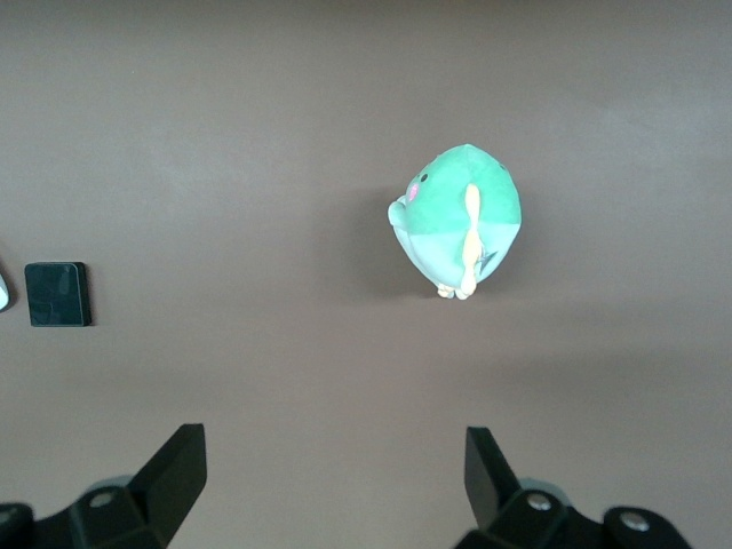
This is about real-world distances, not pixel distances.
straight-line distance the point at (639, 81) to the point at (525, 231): 21.5 centimetres
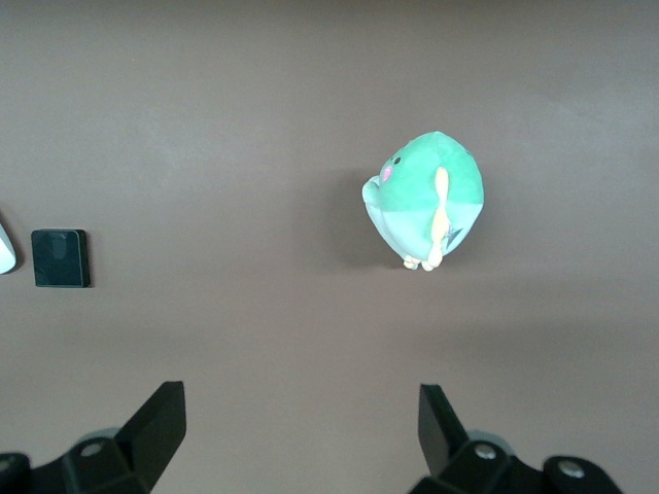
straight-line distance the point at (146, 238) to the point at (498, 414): 56.9 centimetres
